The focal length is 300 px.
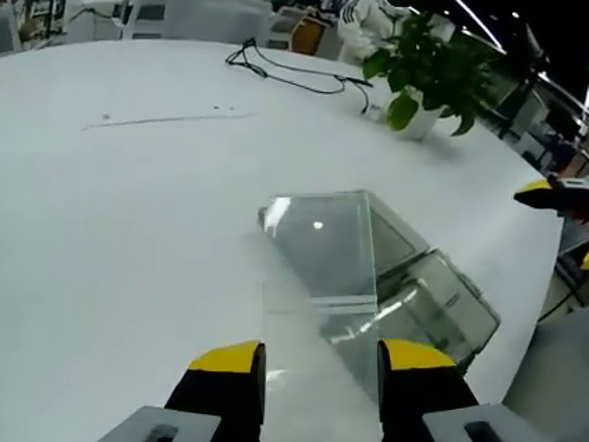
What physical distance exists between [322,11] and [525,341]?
5.376 metres

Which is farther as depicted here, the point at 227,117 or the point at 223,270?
the point at 227,117

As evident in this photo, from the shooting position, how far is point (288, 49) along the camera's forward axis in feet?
8.839

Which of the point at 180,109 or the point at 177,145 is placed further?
the point at 180,109

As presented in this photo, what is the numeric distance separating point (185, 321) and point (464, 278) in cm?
27.8

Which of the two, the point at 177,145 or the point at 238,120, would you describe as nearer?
the point at 177,145

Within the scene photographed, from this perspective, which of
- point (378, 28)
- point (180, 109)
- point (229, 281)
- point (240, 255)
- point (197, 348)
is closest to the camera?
point (197, 348)

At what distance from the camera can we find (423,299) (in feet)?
0.982

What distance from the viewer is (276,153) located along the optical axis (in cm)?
42.9

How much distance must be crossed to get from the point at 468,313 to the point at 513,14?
17.724 ft

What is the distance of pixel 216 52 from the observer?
79.3 cm

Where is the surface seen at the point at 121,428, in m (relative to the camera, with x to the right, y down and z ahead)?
(-0.045, 0.053, 0.051)

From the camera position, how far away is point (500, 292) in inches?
13.79

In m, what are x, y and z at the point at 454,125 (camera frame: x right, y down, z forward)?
(0.681, -0.410, 1.078)

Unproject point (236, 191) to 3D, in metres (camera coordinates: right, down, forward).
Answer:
(-0.069, -0.035, 0.341)

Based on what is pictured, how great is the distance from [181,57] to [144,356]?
757 mm

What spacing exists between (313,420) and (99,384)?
0.515 ft

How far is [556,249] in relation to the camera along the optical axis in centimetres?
55.7

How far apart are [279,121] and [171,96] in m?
0.210

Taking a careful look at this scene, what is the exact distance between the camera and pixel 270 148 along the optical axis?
43.8cm

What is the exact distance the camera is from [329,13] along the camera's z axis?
408.2cm

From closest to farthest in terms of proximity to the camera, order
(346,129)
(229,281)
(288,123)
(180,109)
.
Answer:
(229,281), (180,109), (288,123), (346,129)

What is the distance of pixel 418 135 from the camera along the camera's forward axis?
68.3 cm
